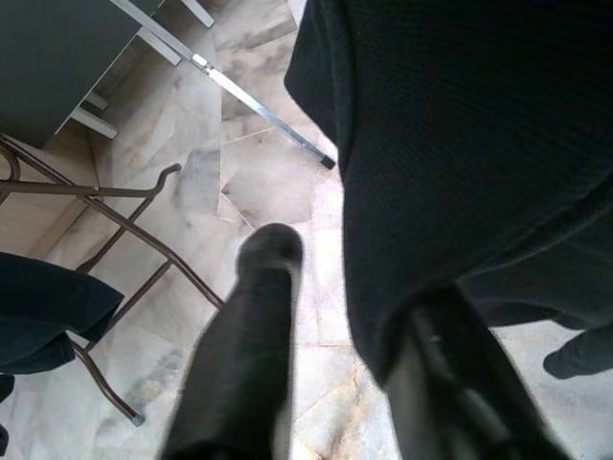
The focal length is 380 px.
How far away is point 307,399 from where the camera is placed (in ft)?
2.575

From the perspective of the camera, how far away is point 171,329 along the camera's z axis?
3.382 feet

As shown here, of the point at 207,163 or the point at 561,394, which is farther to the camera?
the point at 207,163

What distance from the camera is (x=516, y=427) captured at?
6.7 cm

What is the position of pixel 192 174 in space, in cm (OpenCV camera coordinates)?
(-33.9, -17.5, 116.3)

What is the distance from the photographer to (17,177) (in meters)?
0.780

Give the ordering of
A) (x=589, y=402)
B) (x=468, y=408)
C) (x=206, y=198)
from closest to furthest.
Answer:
(x=468, y=408) → (x=589, y=402) → (x=206, y=198)

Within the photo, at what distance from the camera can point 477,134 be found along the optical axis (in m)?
0.061

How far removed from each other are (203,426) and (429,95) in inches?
2.72

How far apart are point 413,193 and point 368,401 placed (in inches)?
29.41

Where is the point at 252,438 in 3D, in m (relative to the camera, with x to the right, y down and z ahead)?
(-0.009, 0.035, 0.066)

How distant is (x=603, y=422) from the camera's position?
554mm

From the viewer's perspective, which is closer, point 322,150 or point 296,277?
point 296,277

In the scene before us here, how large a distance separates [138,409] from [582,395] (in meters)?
1.000

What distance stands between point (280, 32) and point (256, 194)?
0.543 m

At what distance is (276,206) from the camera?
3.145 ft

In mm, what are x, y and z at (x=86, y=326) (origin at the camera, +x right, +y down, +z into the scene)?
(-288, 124, 504)

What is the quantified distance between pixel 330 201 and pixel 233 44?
748 mm

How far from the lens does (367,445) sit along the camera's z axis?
2.328 feet

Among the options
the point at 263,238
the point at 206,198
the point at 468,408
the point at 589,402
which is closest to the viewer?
the point at 468,408

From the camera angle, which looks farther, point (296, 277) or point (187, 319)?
point (187, 319)

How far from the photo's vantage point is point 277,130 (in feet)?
3.382

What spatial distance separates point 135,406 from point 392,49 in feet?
3.885
